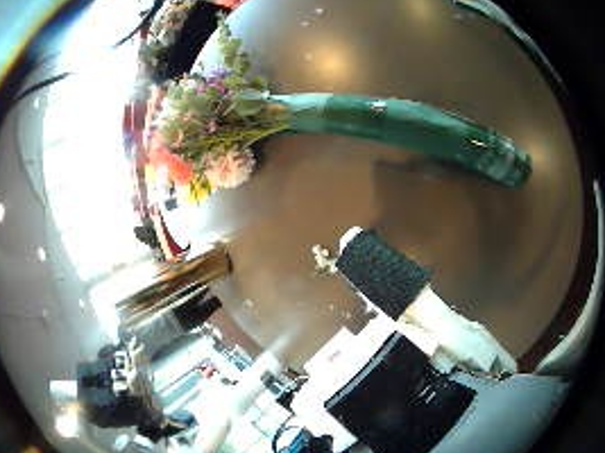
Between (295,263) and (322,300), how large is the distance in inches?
2.86

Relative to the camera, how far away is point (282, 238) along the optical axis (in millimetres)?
266

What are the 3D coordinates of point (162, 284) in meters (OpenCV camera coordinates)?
(-0.277, 0.110, 0.261)

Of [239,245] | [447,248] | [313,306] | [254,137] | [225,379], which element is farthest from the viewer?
[225,379]

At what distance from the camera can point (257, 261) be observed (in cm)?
32.4

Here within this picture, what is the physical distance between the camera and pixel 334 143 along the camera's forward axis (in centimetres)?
17.8

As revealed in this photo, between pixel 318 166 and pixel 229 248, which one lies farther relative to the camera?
pixel 229 248

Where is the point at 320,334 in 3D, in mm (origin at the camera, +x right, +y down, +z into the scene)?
(37, 201, 285)

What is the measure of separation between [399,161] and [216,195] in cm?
33.6

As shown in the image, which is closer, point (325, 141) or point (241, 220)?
point (325, 141)

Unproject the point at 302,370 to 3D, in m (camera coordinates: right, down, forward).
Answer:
(0.006, 0.401, 0.383)

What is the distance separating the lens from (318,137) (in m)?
0.185

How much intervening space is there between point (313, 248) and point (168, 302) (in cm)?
31.4

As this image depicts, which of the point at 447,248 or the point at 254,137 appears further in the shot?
the point at 254,137

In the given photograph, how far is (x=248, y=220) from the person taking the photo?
301mm

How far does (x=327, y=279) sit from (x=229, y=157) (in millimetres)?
208

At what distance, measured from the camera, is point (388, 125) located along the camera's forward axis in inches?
4.45

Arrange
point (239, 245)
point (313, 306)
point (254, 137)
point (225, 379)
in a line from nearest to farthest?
point (254, 137) → point (313, 306) → point (239, 245) → point (225, 379)

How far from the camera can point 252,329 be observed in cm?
46.1

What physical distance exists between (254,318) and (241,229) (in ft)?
0.873

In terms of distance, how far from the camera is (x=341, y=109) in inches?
4.76

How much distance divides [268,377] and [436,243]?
57.7cm

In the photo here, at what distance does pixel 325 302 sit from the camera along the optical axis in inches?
10.01
